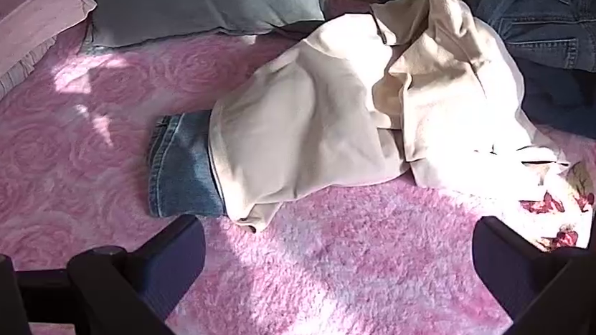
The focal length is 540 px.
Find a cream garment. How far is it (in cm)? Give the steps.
Location: (415, 84)
Edges: (224, 203), (514, 64)
Span in pixels = √((514 - 224)² + (203 - 64)²) = 322 px
True span ≈ 39.3 cm
Depth = focal length · true span / span in pixels = 540 · 39.3 / 322 = 65.9 cm
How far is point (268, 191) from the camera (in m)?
0.653
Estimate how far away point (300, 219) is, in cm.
63.4
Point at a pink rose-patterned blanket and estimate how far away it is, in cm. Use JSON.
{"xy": [356, 278], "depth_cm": 57.6}
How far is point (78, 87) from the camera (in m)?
0.808
